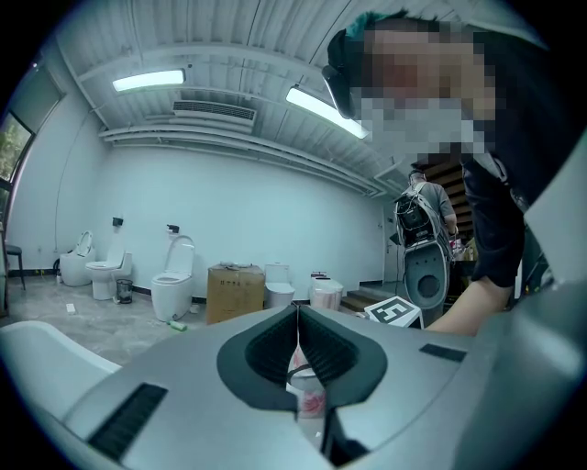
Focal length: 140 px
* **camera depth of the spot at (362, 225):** 11.1 ft
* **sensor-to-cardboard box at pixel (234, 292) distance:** 4.6 ft
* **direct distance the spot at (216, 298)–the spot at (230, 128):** 8.4 ft
